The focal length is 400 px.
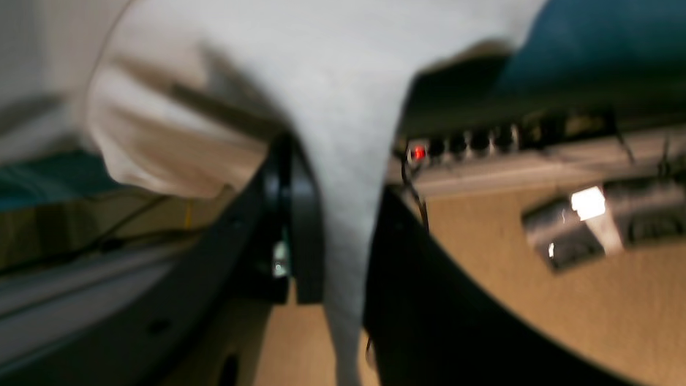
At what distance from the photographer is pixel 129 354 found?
0.050 m

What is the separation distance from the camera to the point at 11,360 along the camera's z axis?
24.5 centimetres

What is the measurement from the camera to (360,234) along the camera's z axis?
9.1cm

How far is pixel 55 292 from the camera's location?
10.30 inches

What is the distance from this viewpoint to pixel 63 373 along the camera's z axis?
0.047 meters
